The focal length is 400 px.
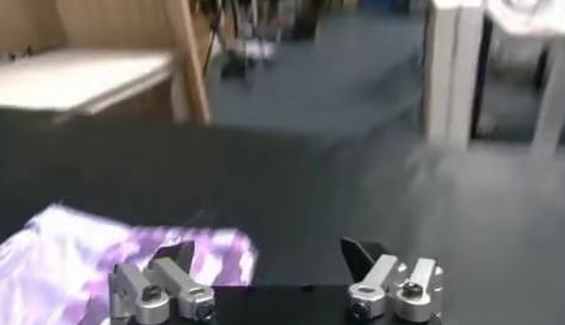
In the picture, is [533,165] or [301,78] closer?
[533,165]

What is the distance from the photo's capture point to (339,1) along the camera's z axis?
22.437 feet

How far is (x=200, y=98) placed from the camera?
1.27 metres

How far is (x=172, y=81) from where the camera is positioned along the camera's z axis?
133.9 centimetres

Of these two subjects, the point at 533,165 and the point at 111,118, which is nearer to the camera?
the point at 533,165

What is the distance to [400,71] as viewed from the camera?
3631 mm

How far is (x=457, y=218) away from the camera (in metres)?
0.41

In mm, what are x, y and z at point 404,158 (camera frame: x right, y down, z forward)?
(157, -6, 530)

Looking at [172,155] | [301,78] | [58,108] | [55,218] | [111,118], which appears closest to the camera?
[55,218]

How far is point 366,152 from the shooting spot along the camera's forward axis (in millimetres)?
551

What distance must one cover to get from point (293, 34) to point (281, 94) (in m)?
2.23

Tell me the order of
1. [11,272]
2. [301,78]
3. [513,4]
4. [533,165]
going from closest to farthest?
[11,272] < [533,165] < [513,4] < [301,78]

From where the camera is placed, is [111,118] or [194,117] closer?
[111,118]

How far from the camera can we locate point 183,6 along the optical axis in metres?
1.12

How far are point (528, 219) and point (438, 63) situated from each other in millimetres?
856

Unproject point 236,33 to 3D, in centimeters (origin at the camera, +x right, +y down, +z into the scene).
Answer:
(-53.2, -146.7, 442.7)

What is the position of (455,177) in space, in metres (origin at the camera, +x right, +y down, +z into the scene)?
(0.201, 0.017, 0.481)

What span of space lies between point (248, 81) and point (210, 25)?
0.88 meters

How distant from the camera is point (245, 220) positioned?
1.412 feet

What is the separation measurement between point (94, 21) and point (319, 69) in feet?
8.54

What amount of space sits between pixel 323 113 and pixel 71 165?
7.967 ft

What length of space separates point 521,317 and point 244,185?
0.996ft

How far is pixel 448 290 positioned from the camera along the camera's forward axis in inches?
13.09
